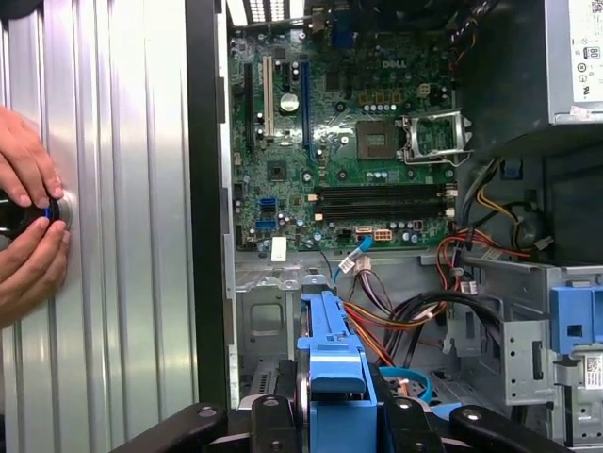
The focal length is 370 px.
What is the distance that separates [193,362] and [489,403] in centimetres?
31.2

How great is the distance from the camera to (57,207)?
0.403 m

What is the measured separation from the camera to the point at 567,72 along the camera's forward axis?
27.0 centimetres

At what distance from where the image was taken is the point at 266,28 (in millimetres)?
402

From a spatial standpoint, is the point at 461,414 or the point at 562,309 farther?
the point at 562,309

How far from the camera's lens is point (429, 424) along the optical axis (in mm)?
110

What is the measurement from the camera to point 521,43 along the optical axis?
297 millimetres

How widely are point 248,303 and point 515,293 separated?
0.265 m

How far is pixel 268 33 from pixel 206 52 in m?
0.183

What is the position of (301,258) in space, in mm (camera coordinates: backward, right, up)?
(-408, -1, -29)

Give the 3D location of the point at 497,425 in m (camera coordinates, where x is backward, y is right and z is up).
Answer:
(-0.101, 0.054, -0.053)

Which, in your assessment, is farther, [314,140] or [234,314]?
[314,140]

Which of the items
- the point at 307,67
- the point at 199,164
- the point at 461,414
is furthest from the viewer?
the point at 307,67

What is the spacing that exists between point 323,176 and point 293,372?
29.3 centimetres

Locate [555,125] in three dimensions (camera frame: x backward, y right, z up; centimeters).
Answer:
(-27.4, 18.9, 7.8)

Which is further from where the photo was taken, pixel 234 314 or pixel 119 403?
pixel 119 403

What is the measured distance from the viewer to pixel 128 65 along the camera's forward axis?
418mm

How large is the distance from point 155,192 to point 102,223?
71 millimetres

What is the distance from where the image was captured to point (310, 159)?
0.406 metres

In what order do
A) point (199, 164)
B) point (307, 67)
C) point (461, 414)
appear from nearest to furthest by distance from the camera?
point (461, 414), point (199, 164), point (307, 67)

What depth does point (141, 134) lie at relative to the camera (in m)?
0.420

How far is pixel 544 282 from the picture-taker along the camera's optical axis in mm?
271

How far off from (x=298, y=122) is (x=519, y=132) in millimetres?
213
